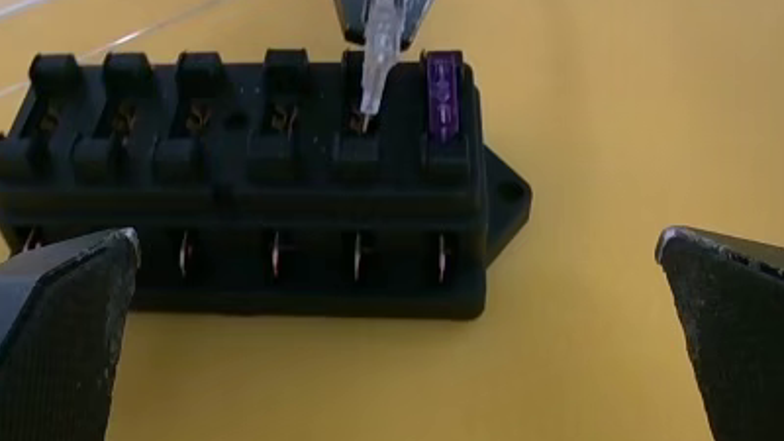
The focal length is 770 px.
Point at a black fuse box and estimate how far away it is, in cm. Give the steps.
Pixel: (271, 202)
Edge pixels: (257, 312), (261, 63)
Size in pixels = sqrt((261 - 257)^2 + (312 - 63)^2) = 249 px
Physical size: about 5.0 cm
Depth = focal length * physical size / size in pixels = 770 * 5.0 / 249 = 15.5 cm
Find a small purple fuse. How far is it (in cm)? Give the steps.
Pixel: (440, 63)
Edge pixels: (442, 51), (442, 142)
Size in pixels = 142 - 51 = 91 px
Physical size: about 1.7 cm
Depth = focal length * physical size / size in pixels = 770 * 1.7 / 91 = 14.4 cm
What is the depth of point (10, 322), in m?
0.069
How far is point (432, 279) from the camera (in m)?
0.147
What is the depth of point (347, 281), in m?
0.149
